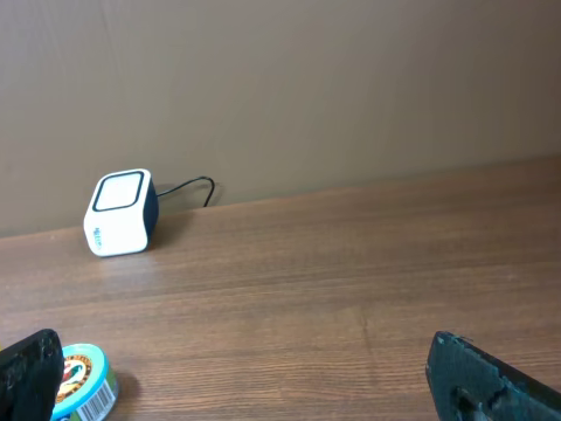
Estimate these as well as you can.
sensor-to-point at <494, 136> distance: 61.2 cm
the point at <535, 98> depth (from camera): 58.9 cm
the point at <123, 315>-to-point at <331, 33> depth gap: 13.6 cm
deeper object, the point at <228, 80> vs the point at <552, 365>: The point at <228, 80>
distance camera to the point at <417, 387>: 28.8 cm
